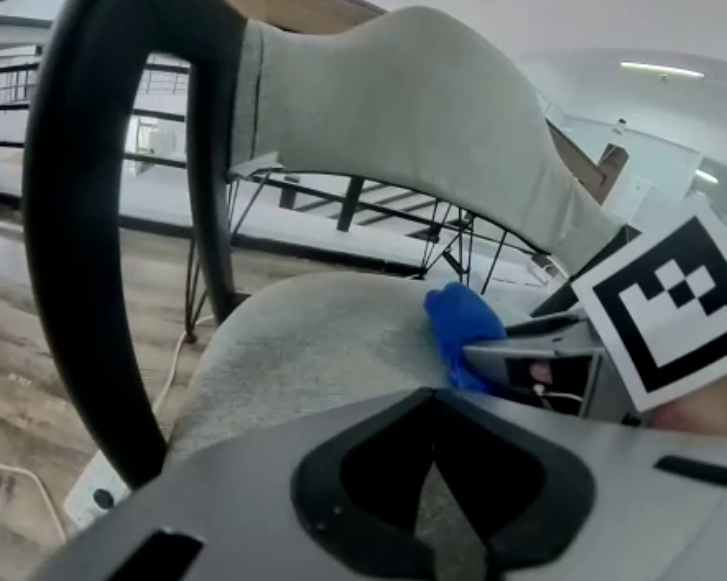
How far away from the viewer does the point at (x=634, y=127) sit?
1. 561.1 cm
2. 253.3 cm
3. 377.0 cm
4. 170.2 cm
4
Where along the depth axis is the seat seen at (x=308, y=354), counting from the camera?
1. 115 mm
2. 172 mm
2
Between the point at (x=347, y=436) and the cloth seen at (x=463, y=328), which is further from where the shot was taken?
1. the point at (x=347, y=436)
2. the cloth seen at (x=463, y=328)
2
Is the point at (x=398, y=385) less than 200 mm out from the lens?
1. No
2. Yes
2
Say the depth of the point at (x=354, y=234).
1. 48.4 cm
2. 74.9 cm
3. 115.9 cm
3
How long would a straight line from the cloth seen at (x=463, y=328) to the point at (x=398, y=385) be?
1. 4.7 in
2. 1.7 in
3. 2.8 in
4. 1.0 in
3
